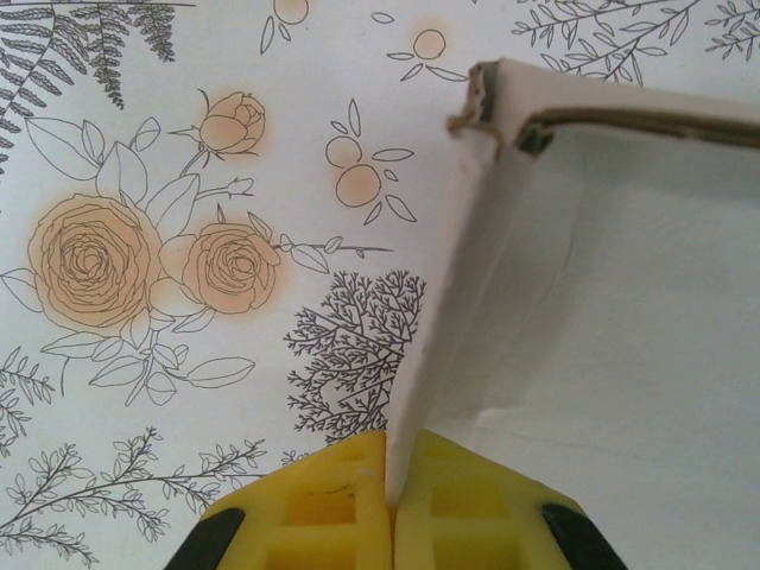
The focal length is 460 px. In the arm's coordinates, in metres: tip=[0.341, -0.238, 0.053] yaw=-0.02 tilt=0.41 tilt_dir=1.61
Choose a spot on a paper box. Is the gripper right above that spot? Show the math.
Paper box: at (618, 334)
Where the gripper would land: (395, 403)
Offset right in the picture: about 0.058 m
Offset up in the picture: about 0.020 m
Picture right, in the arm's axes = (cos(yaw), sin(yaw)) = (cos(-0.02), sin(-0.02)) = (1.000, -0.020)
Picture up, in the arm's axes = (-sin(yaw), cos(yaw)) = (0.020, 1.000)
Move = offset right * picture right + offset up * picture up = 0.058 * (1.000, -0.020) + 0.020 * (0.020, 1.000) = (0.058, 0.019) m
New position = tip + move = (0.341, -0.238) + (0.058, 0.019) = (0.399, -0.219) m
Distance to move = sqrt(0.058^2 + 0.019^2) = 0.061 m
Lined up (within 0.02 m)? 0.061 >= 0.02, so no
